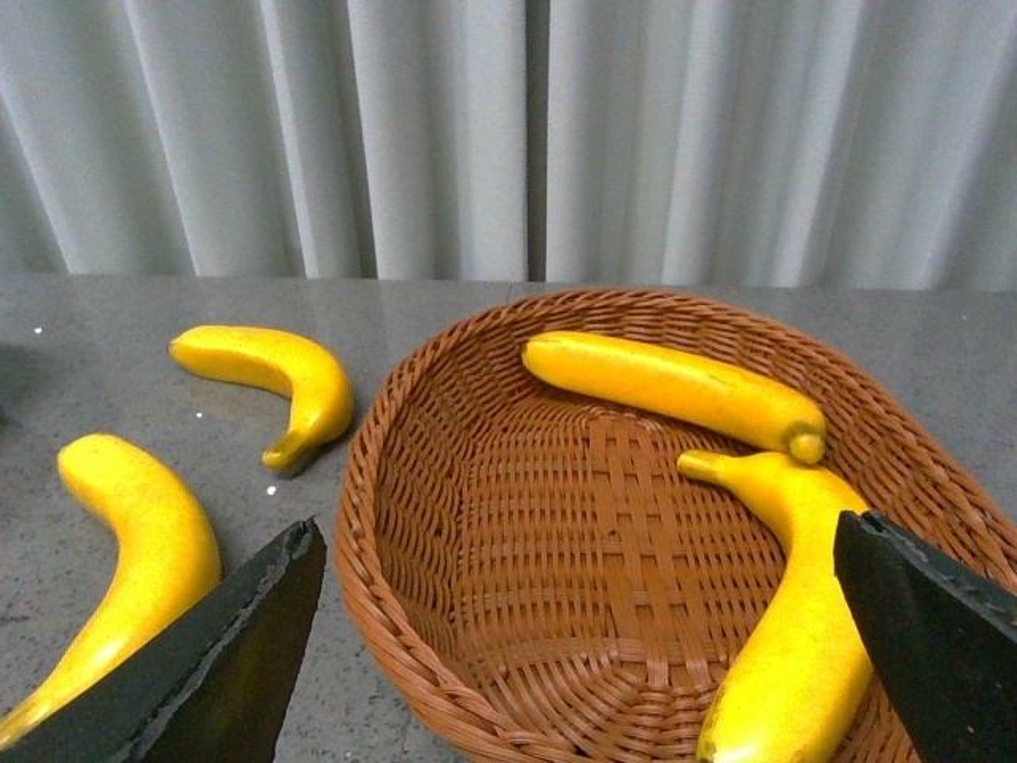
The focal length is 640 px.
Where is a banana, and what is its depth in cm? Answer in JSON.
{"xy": [725, 398], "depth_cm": 35.5}
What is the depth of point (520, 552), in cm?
30.4
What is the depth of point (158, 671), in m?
0.067
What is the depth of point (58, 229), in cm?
65.5
